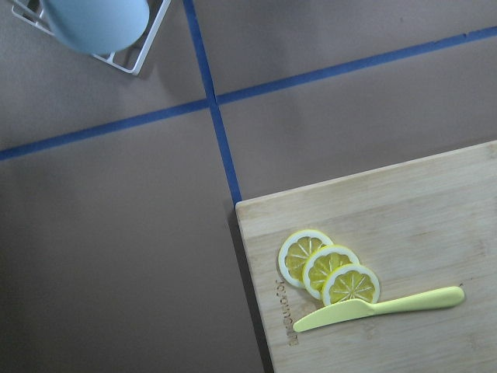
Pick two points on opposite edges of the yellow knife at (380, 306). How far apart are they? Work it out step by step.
True size ~ 17.2 cm
Opposite edges: (298, 320), (463, 292)
Size in the image = sqrt((463 - 298)**2 + (320 - 292)**2) = 167 px
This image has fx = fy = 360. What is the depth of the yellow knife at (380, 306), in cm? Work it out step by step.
Distance = focal length * true size / size in the image = 360 * 17.2 / 167 = 37.1 cm
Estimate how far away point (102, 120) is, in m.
0.37
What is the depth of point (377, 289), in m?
0.37
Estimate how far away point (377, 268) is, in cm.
37.2
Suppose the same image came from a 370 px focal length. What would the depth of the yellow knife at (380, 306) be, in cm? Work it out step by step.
Distance = focal length * true size / size in the image = 370 * 17.2 / 167 = 38.1 cm
